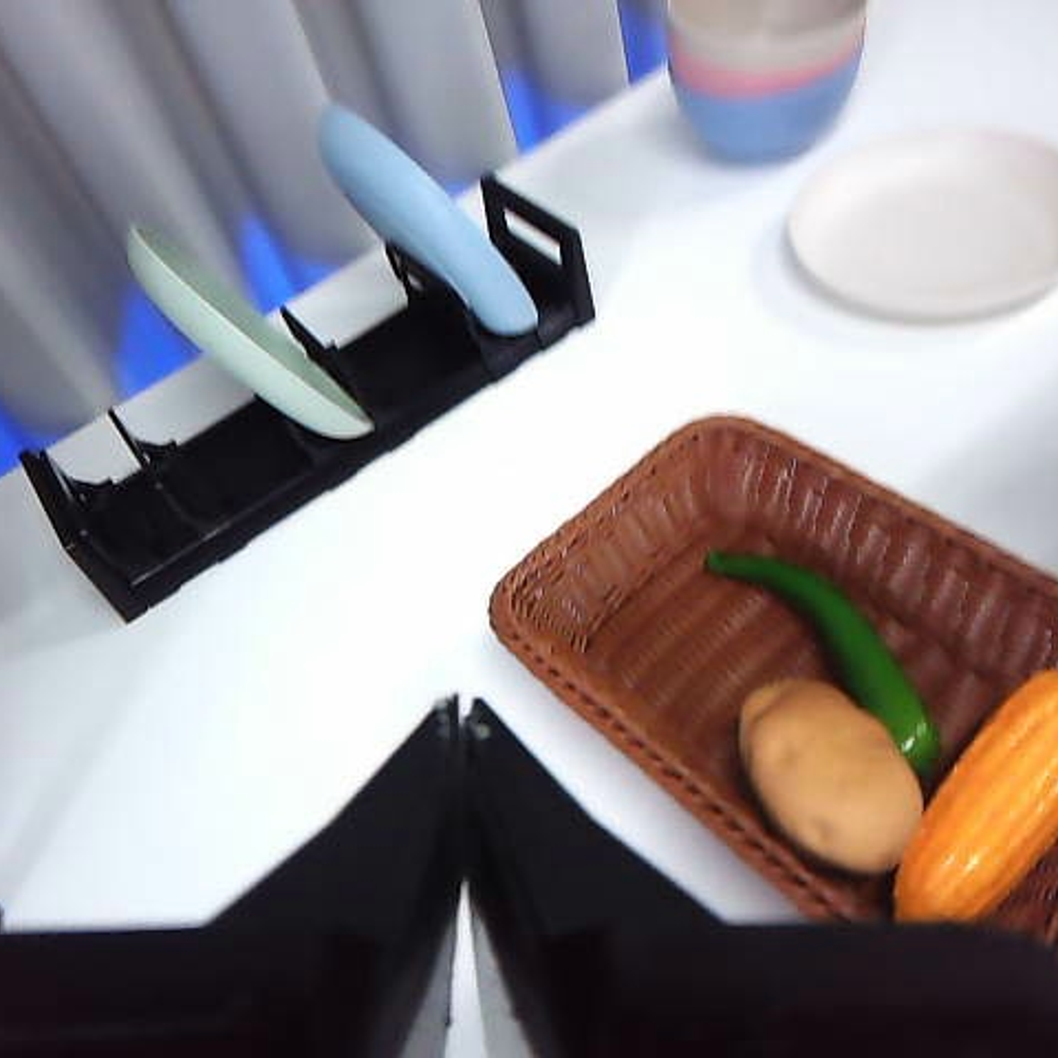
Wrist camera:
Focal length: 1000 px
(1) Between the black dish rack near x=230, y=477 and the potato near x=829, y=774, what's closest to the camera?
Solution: The potato
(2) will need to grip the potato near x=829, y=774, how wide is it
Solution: Around 3.5 inches
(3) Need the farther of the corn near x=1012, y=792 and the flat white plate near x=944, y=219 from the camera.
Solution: The flat white plate
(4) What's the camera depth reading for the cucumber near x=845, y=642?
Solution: Around 19.8 inches
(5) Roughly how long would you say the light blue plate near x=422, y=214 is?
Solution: Around 7.5 inches
